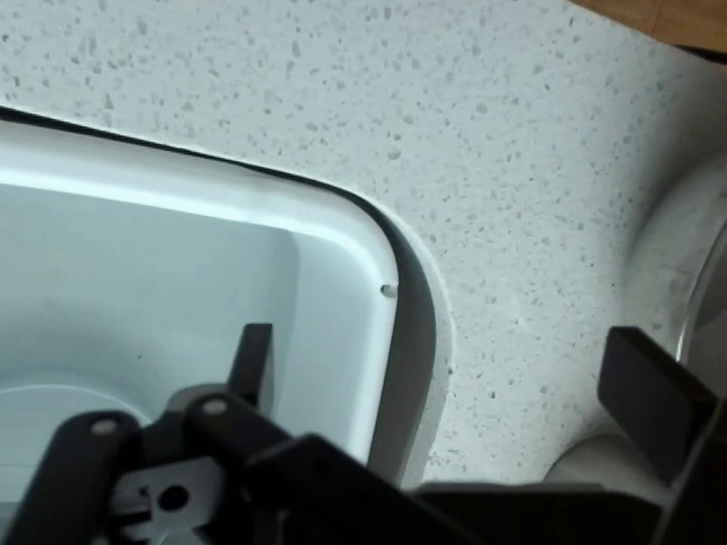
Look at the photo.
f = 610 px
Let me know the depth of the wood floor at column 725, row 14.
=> About 1799 millimetres.
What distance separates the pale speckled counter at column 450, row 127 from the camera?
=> About 260 millimetres.
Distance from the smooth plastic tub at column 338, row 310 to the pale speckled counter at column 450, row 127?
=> About 122 millimetres.
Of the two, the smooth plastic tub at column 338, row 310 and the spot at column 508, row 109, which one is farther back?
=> The smooth plastic tub at column 338, row 310.
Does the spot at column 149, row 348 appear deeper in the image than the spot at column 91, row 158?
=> Yes.
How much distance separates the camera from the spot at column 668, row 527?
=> About 79 millimetres.
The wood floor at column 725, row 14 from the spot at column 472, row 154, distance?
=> About 1930 millimetres.
